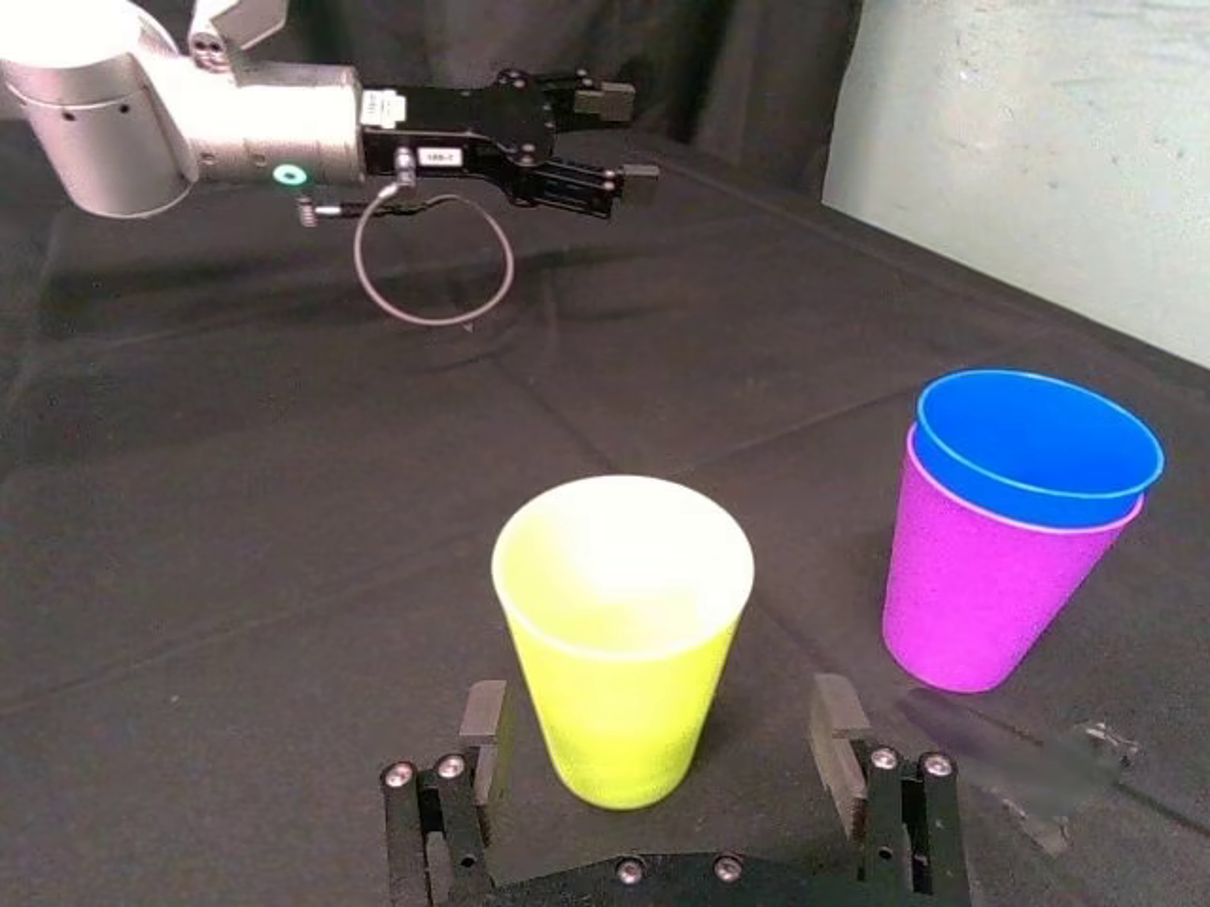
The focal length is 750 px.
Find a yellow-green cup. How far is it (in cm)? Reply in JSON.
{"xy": [619, 571], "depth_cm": 21.5}
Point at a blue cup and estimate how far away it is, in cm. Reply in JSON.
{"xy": [1031, 448], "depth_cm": 24.1}
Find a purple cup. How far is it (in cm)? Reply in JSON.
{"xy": [980, 581], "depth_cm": 21.1}
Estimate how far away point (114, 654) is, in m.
0.26
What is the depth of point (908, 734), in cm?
23.5
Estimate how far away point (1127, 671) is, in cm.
25.5
